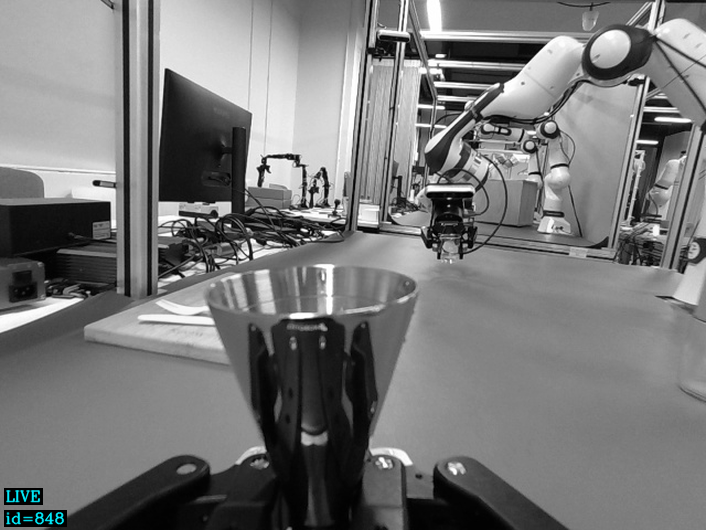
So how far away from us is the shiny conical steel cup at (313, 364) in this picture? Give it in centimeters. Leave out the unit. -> 8
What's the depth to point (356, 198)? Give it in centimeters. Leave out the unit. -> 173
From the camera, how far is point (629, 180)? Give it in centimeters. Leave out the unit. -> 211
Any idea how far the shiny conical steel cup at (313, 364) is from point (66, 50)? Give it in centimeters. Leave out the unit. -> 324
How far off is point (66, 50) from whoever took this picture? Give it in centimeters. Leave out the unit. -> 250
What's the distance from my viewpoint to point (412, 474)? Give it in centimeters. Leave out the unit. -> 12
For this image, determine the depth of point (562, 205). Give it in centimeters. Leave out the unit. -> 278
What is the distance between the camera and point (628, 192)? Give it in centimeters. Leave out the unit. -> 211
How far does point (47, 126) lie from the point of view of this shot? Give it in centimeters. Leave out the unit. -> 241
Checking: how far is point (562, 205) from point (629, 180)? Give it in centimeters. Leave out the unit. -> 67
